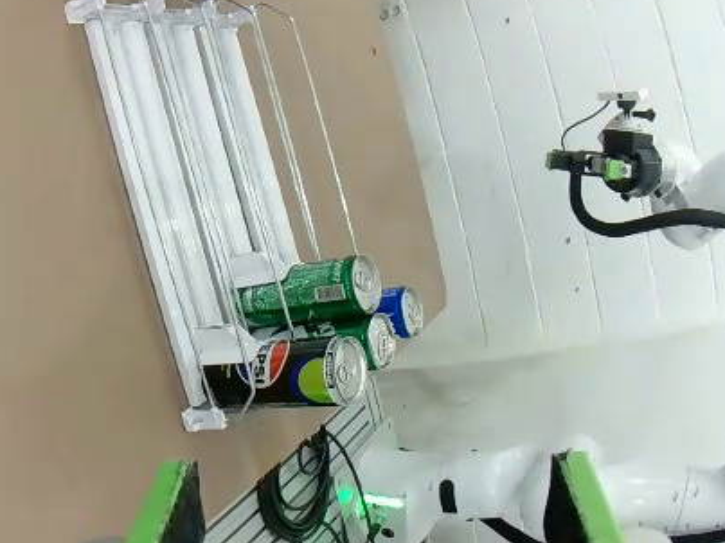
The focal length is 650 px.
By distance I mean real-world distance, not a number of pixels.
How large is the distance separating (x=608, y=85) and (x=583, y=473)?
5.576 feet

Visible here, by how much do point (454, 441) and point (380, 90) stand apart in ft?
4.738

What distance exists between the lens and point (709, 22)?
144.8 centimetres

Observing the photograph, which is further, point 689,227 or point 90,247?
point 689,227

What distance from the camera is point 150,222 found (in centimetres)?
51.6

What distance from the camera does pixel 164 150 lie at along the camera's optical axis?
0.544m

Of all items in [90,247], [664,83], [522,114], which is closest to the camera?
[90,247]

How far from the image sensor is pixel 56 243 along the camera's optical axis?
1.440 feet

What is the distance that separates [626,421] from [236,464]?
1.586 meters

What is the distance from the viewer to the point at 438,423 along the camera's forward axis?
2.154 metres

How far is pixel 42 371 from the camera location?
16.24 inches

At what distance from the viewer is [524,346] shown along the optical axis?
6.378 feet

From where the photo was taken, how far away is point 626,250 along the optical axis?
172.7 centimetres

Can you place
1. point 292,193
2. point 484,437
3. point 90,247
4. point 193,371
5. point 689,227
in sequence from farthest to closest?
point 484,437 → point 689,227 → point 292,193 → point 193,371 → point 90,247

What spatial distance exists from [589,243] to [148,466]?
1.530 meters

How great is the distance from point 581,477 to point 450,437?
6.862 ft

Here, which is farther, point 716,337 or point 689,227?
point 716,337

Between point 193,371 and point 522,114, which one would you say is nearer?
point 193,371

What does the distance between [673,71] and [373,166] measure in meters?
1.068

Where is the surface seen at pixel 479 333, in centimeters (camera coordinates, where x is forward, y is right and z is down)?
(199.9, 36.4, 19.0)

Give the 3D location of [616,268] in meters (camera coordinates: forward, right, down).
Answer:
(1.753, 0.717, -0.007)

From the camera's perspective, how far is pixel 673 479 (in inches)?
32.38

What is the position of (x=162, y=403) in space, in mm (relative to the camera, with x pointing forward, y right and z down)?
(514, -163, 110)
